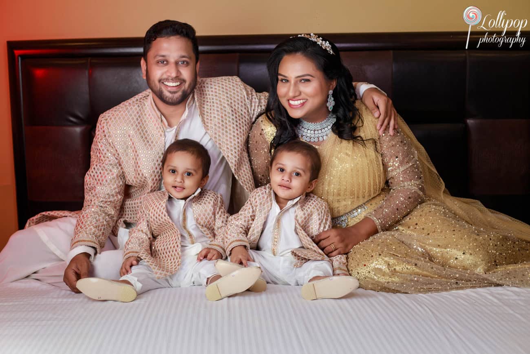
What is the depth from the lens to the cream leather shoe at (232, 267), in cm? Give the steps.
Edges: (215, 262), (266, 288)
Real span parallel to the image plane ≈ 19.4 cm
Span in pixels = √((266 − 215)² + (288 − 262)²) = 57 px
Focal length ≈ 520 px
Depth = focal length × real span / span in pixels = 520 × 19.4 / 57 = 177.0 cm
